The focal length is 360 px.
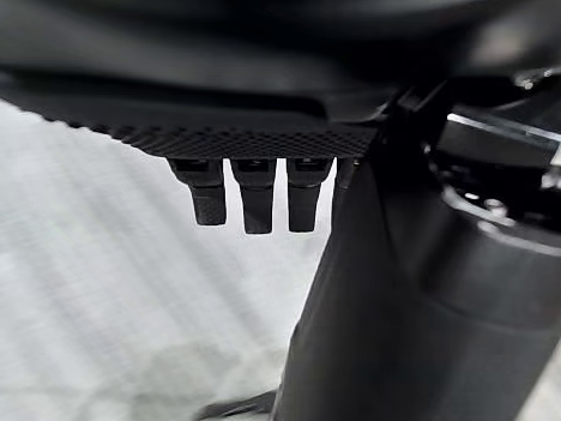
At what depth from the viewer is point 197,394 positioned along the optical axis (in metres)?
0.60

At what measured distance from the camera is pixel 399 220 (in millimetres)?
60

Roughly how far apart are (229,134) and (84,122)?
0.091 feet

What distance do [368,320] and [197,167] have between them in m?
0.09

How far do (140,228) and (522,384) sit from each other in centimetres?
62.7

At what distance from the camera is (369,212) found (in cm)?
6.6

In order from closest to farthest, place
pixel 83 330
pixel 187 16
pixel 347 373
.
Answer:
pixel 187 16 → pixel 347 373 → pixel 83 330

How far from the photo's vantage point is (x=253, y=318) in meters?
0.62

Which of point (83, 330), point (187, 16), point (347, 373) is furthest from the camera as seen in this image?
point (83, 330)

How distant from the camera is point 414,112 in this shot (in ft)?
0.21

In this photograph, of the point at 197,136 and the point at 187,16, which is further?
the point at 197,136

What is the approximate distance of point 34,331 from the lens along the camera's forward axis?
59.4 cm

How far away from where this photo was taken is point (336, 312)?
7.5cm

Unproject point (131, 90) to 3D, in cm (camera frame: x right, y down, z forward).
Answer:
(-2.5, -2.0, 6.0)

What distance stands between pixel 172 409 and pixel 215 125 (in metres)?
0.64

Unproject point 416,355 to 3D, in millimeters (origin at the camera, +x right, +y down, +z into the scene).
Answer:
(24, 25, 64)

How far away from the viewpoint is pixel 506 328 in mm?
56

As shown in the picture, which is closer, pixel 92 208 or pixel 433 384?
pixel 433 384

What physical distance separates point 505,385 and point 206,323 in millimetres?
597

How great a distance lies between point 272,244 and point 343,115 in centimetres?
58.3

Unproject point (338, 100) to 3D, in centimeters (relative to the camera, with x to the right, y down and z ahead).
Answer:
(1.0, -1.8, 6.0)

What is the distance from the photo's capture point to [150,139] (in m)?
0.09

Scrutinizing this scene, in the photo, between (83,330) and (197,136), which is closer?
(197,136)
